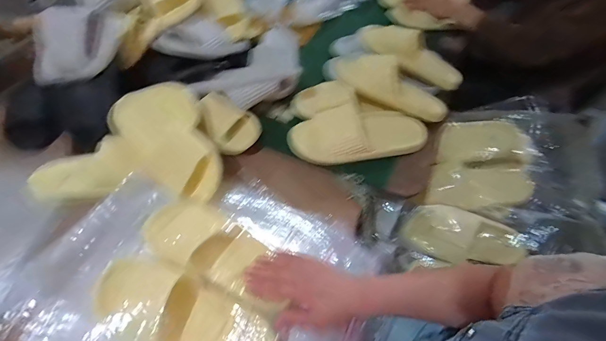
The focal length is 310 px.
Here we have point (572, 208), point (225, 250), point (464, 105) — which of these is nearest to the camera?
point (225, 250)

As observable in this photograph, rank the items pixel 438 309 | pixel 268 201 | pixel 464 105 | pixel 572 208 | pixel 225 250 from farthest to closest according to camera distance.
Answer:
1. pixel 464 105
2. pixel 572 208
3. pixel 268 201
4. pixel 225 250
5. pixel 438 309

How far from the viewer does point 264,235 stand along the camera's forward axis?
0.52 m

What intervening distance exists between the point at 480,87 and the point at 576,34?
323 mm

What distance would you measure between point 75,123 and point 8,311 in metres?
0.36

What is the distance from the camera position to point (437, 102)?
0.65 m

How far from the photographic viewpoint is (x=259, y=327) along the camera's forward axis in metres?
0.42

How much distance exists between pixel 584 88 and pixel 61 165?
4.633 ft

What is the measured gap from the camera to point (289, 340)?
0.43 metres

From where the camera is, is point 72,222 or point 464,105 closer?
point 72,222

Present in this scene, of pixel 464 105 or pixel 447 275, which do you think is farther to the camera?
pixel 464 105

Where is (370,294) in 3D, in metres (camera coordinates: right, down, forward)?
(0.094, 0.174, 0.433)

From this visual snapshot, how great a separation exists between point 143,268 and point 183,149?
0.20m

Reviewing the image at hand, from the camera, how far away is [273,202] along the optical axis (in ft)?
1.82

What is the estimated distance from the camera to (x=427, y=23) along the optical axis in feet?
2.94

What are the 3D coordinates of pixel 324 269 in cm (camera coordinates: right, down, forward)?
(3.2, 14.6, 45.6)

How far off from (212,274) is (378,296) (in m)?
0.24

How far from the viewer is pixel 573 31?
2.464 ft

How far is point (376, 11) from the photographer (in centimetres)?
103.4

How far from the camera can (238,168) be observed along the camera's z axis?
0.64m

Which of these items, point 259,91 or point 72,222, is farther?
point 259,91

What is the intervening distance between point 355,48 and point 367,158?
0.31 metres

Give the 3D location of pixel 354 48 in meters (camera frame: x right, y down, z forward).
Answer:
(0.125, -0.297, 0.756)
